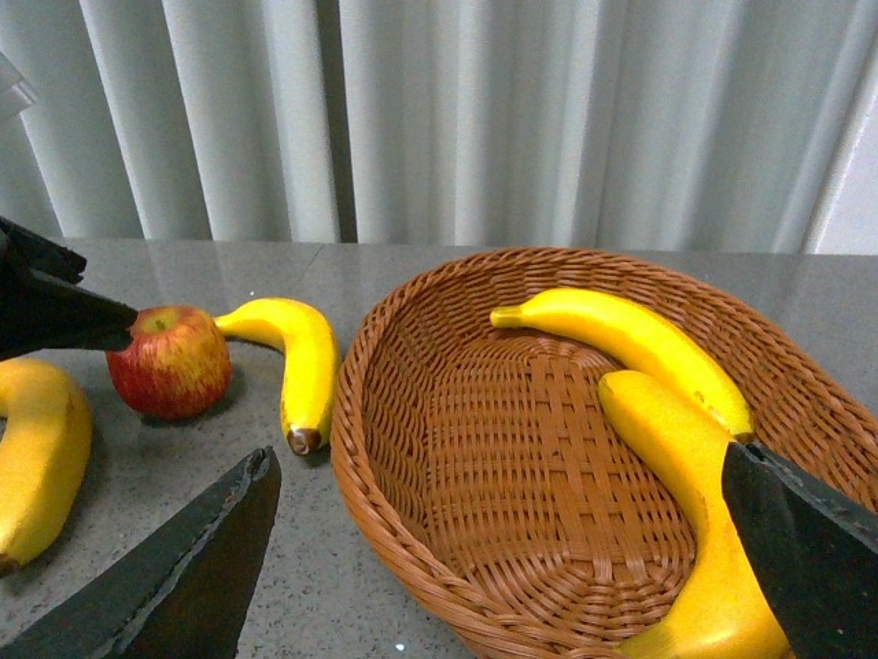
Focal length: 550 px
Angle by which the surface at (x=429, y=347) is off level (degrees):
61°
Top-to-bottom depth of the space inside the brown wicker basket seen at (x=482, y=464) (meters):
0.057m
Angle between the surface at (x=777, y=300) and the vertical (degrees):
90°
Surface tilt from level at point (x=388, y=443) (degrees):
56°
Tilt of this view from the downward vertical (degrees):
61°
